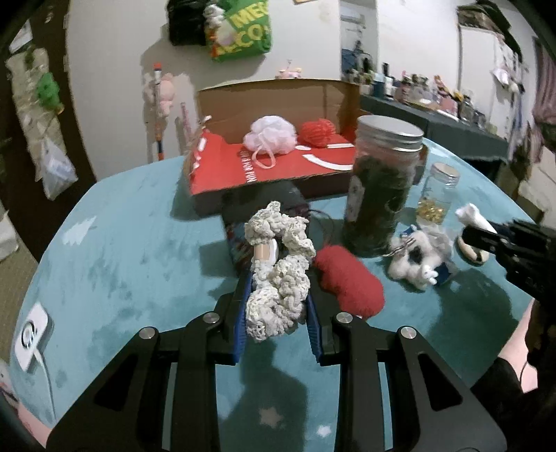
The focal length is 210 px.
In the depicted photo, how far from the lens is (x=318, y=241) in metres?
0.223

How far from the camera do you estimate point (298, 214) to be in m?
0.166

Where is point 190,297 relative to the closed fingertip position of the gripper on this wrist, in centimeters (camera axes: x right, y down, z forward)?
(-7.7, 3.3, 4.3)

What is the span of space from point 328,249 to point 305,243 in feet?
0.239

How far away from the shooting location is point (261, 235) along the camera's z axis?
120mm

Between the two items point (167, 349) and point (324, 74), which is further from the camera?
point (324, 74)

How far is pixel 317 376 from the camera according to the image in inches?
4.71

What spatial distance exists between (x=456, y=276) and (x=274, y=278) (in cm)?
21.1

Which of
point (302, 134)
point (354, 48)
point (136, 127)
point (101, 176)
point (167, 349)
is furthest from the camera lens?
point (354, 48)

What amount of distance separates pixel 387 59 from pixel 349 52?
2.814 metres

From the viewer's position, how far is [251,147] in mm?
371

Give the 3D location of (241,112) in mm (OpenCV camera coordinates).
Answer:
(-75, -238, 419)

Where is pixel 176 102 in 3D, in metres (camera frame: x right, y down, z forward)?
(-0.573, -0.688, 1.001)

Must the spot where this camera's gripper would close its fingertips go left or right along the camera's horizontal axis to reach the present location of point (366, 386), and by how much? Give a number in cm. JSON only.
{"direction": "right", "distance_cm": 2.4}

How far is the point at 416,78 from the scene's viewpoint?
3.312 ft

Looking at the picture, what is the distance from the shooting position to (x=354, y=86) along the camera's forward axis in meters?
0.405

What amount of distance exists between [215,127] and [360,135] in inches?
14.43

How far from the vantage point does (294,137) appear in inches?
15.19

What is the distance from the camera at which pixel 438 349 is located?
0.380 feet

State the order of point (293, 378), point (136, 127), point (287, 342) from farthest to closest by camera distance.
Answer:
1. point (136, 127)
2. point (287, 342)
3. point (293, 378)

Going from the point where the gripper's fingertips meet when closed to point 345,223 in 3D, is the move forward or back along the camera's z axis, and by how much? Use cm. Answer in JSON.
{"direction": "forward", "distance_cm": 7.5}

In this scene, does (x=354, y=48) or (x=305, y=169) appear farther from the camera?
(x=354, y=48)

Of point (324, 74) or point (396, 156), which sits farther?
point (324, 74)

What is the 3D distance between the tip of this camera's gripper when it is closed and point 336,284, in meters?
0.054

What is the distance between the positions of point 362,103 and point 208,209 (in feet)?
4.114

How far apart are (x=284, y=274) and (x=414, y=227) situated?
18.9 cm

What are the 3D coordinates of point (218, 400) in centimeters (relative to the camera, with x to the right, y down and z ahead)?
(-4.0, 12.3, 10.6)
